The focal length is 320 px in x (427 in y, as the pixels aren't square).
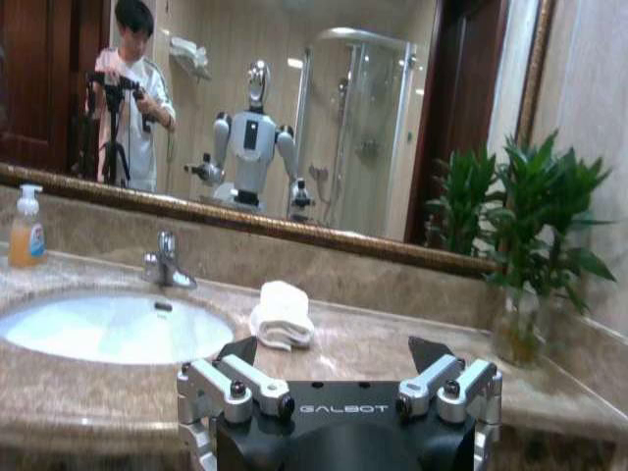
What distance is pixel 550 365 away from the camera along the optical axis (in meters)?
0.837

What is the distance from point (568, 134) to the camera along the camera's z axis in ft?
2.908

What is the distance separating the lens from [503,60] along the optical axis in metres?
1.200

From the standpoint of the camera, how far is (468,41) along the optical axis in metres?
1.738

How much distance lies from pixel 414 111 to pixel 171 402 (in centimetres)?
220.2

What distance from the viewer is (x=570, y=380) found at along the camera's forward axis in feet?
2.557

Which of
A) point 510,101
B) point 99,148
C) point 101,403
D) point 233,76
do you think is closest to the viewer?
point 101,403

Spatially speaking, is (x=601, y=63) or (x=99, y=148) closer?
(x=601, y=63)

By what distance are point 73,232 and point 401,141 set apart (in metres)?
2.112

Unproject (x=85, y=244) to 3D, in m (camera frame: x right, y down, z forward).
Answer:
(-0.675, 0.014, 0.912)

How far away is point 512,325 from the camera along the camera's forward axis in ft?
2.625

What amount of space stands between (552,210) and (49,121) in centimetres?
268.7

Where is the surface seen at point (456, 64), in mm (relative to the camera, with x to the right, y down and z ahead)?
(817, -770, 1855)

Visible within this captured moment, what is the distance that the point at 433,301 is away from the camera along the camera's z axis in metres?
0.970

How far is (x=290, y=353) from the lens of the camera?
25.32 inches

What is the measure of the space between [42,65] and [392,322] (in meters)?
2.465

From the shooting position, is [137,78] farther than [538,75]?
Yes

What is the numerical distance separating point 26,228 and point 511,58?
1569 mm

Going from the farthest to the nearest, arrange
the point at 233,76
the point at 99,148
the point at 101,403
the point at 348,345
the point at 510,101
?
the point at 233,76 > the point at 99,148 > the point at 510,101 > the point at 348,345 > the point at 101,403

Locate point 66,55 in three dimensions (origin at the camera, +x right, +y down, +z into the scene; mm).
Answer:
(-1608, -876, 2008)

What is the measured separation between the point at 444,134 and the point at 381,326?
1355mm

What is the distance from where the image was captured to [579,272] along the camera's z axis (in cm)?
79.4

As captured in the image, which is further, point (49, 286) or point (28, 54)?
point (28, 54)
